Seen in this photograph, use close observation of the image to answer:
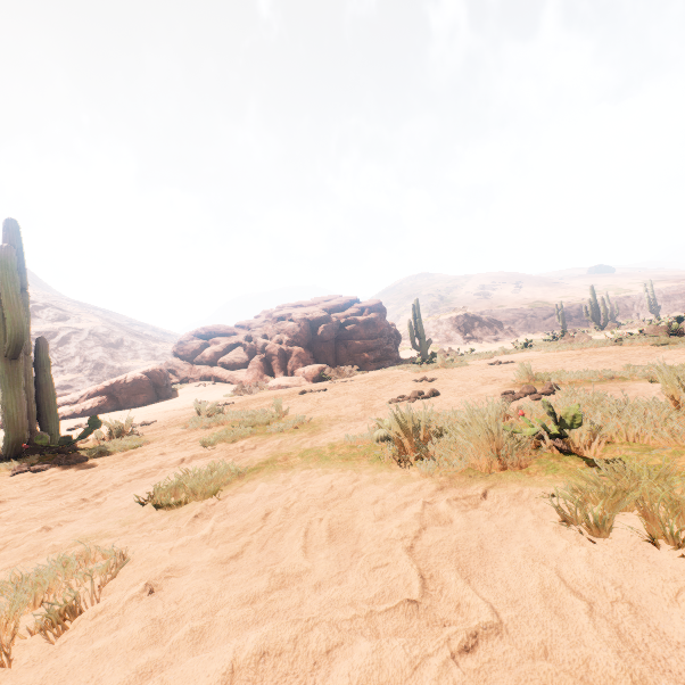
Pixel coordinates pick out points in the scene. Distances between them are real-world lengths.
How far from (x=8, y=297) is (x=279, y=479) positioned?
5.11m

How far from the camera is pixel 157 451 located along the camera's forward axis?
453 centimetres

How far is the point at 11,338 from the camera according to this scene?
510cm

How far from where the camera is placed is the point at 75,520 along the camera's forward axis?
245 cm

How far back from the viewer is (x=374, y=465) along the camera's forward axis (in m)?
2.62

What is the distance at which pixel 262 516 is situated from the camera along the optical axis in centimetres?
197

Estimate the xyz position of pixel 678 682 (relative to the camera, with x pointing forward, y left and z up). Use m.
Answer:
(0.80, -0.73, -0.74)

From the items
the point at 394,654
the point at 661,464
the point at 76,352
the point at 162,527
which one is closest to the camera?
the point at 394,654

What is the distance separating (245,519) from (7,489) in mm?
3070

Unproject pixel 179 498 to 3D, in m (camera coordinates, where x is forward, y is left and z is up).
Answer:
(2.29, 1.02, -0.98)

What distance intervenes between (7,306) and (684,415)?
738 centimetres

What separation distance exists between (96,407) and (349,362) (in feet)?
31.9

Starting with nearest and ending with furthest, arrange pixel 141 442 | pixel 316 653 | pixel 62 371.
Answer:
pixel 316 653 → pixel 141 442 → pixel 62 371

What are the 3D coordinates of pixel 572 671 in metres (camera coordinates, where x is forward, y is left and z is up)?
(0.85, -0.53, -0.76)

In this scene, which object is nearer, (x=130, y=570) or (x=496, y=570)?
(x=496, y=570)

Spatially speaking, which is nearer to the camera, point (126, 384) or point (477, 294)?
point (126, 384)

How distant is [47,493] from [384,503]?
3.22 metres

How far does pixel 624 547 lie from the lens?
50.4 inches

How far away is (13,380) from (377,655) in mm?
6475

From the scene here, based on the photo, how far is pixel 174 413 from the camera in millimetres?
9133

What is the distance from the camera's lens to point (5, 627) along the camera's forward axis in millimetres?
1347

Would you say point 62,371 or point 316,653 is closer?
point 316,653

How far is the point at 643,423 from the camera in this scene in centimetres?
227
